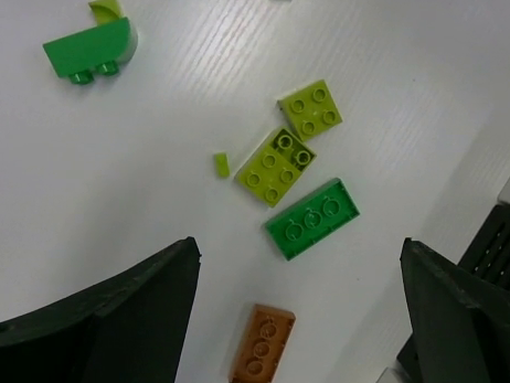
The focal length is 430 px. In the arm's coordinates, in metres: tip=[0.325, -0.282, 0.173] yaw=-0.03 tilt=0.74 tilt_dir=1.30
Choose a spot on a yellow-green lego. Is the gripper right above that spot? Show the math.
Yellow-green lego: pixel (277, 163)
Going straight down, the gripper lands at: (260, 191)
Offset right in the picture ≈ 0.012 m
Offset up in the picture ≈ 0.018 m
Picture right, in the arm's axes = (cos(yaw), sin(yaw)) = (cos(-0.03), sin(-0.03)) = (1.000, -0.030)
Picture up, in the arm's axes = (-sin(yaw), cos(yaw)) = (0.030, 1.000)
Move = offset right × picture right + offset up × picture up = 0.012 × (1.000, -0.030) + 0.018 × (0.030, 1.000) = (0.013, 0.018) m
New position = tip + move = (0.325, -0.282) + (0.013, 0.018) = (0.338, -0.264) m
Length of the move = √(0.013² + 0.018²) = 0.022 m
Lined up (within 0.02 m)? 0.022 ≥ 0.02, so no
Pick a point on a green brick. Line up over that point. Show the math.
Green brick: pixel (327, 210)
Going straight down, the gripper lands at: (260, 191)
Offset right in the picture ≈ 0.050 m
Offset up in the picture ≈ -0.018 m
Picture right, in the arm's axes = (cos(yaw), sin(yaw)) = (cos(-0.03), sin(-0.03)) = (1.000, -0.030)
Picture up, in the arm's axes = (-sin(yaw), cos(yaw)) = (0.030, 1.000)
Move = offset right × picture right + offset up × picture up = 0.050 × (1.000, -0.030) + (-0.018) × (0.030, 1.000) = (0.049, -0.019) m
New position = tip + move = (0.325, -0.282) + (0.049, -0.019) = (0.374, -0.301) m
Length of the move = √(0.049² + (-0.019)²) = 0.053 m
Already lined up (within 0.02 m)? 0.053 ≥ 0.02, so no
